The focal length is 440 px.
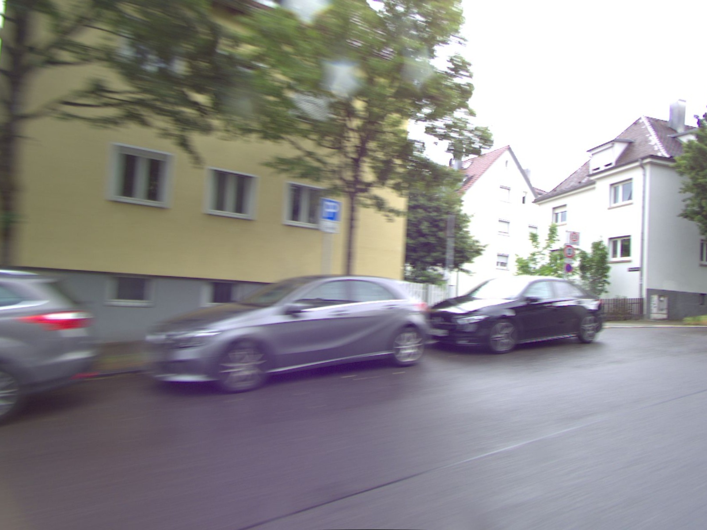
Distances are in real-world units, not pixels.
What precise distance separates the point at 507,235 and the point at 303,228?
29.3 metres

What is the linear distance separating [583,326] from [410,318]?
192 inches

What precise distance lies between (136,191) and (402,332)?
23.4ft

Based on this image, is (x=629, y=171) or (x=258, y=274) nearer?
(x=258, y=274)

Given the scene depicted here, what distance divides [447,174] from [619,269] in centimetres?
1591

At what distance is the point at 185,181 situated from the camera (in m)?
10.6

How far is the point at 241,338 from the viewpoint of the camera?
5.57m

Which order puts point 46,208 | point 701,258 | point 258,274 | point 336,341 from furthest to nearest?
1. point 701,258
2. point 258,274
3. point 46,208
4. point 336,341

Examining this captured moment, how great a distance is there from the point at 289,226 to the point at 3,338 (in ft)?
25.7

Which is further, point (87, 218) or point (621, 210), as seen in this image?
point (621, 210)

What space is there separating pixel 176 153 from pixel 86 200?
2126mm

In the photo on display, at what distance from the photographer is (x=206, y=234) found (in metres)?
10.8

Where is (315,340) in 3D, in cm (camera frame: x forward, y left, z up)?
(599, 51, -99)

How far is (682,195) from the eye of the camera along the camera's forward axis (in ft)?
58.7

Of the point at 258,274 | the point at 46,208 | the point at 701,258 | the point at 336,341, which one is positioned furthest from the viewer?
the point at 701,258

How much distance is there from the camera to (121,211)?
9.98m

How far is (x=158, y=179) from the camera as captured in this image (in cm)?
1274

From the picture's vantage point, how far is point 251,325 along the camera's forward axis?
5.52 m

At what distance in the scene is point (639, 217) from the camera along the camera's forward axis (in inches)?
803

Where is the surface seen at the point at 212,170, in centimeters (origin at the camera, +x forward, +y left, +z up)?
(1110, 352, 227)

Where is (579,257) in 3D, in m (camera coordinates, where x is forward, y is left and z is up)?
(22.01, -11.72, 0.37)

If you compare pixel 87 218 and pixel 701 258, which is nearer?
pixel 87 218

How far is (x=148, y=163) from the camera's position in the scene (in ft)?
41.7
